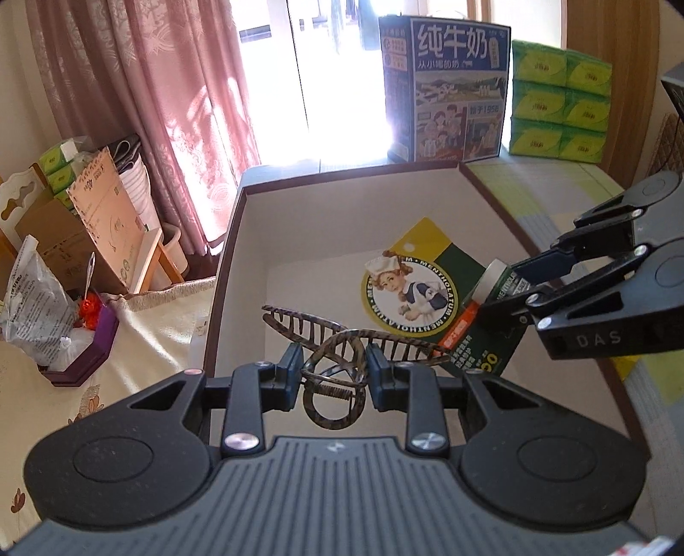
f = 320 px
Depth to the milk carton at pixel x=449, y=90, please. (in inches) ~16.9 in
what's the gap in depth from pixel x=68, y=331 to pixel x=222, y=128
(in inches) ~24.6 in
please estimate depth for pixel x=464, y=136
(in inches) ~19.7 in
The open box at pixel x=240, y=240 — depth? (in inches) ~10.9 in
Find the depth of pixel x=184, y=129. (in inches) ~47.1 in
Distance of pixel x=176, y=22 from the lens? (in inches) ~34.4 in
